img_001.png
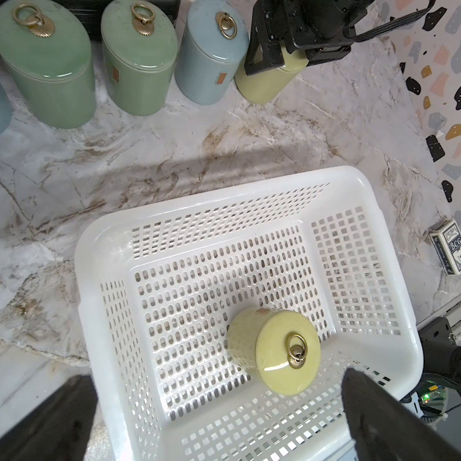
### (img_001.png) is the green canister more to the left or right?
left

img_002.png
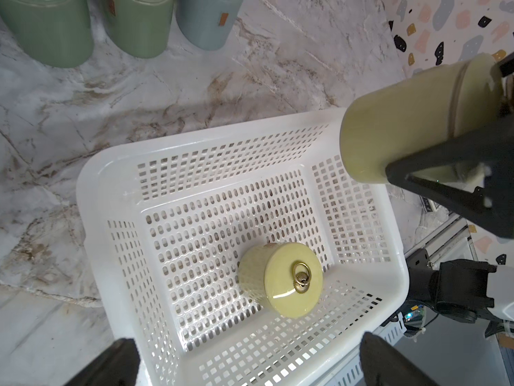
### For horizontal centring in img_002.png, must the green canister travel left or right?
right

